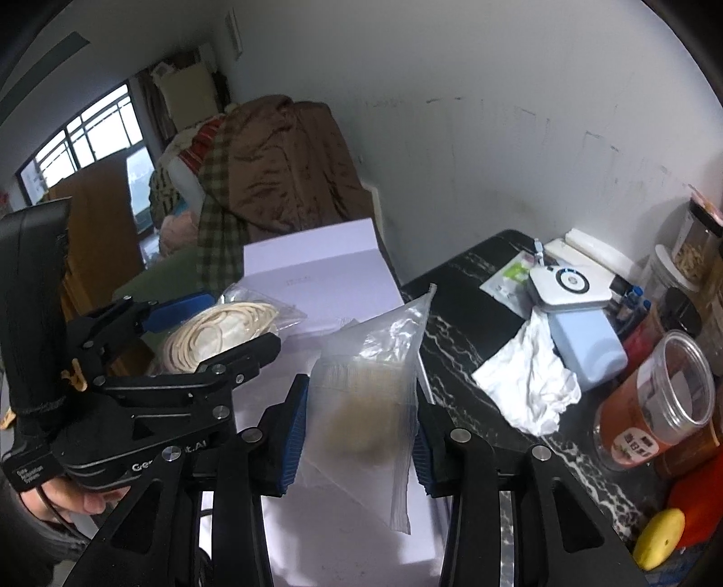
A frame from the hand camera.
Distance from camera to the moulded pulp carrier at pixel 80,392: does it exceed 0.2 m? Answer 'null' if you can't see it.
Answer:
null
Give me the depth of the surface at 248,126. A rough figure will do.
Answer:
about 0.52 m
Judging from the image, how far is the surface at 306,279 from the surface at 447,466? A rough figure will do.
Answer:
about 0.30 m
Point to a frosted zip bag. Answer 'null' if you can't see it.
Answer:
362,389
